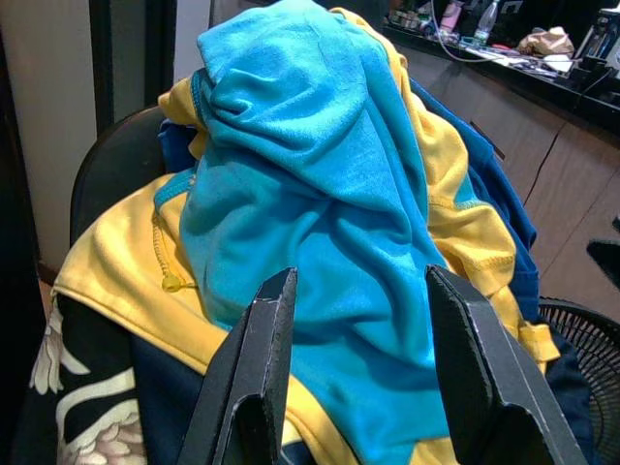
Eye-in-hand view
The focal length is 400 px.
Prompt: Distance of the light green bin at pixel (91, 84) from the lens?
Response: I don't see any light green bin in this image.

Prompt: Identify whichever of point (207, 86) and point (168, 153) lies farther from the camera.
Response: point (168, 153)

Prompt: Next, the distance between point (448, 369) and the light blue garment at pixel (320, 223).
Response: about 91 millimetres

